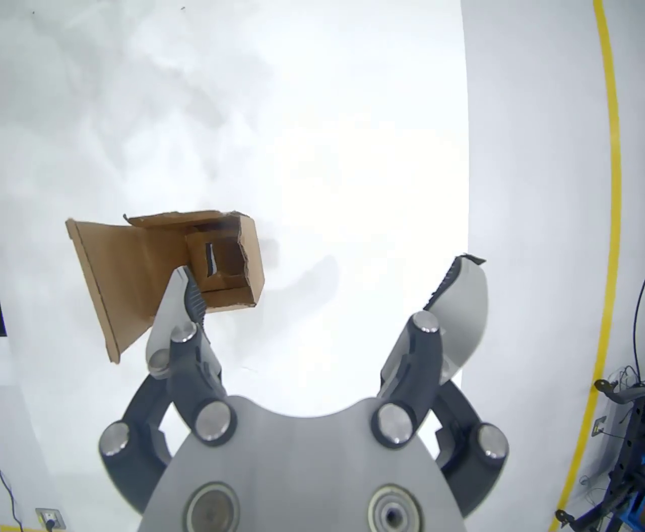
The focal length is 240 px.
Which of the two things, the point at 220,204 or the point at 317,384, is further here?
the point at 317,384

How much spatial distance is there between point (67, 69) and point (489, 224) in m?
1.319

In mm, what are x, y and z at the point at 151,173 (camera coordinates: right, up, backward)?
(-179, 95, -273)

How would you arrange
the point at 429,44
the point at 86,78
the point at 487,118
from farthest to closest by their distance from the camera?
1. the point at 487,118
2. the point at 429,44
3. the point at 86,78

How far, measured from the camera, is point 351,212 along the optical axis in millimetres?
299

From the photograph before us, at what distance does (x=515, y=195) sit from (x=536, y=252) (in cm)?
28.7

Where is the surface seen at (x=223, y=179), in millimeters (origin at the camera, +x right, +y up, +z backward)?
(-99, 90, -281)

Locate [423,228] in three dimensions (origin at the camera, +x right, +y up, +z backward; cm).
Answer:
(14.6, 3.6, -30.9)

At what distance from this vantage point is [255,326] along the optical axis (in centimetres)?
30.2

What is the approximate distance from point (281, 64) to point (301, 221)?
0.183 metres

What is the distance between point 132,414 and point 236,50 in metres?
0.345

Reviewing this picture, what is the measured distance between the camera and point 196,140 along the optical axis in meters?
0.273

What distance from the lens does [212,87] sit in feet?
0.881

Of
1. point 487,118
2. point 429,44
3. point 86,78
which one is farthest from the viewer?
point 487,118

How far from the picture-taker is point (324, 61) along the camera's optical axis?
277 mm

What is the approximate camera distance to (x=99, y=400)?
0.959 feet

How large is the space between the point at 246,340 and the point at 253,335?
1.2cm

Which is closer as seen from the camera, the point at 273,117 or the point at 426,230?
the point at 273,117

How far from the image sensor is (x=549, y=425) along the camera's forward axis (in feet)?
3.803

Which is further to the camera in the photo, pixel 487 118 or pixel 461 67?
pixel 487 118

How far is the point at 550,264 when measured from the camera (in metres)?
1.075

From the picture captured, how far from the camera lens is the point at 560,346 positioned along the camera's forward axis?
3.675ft

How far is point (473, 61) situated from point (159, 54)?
1307mm
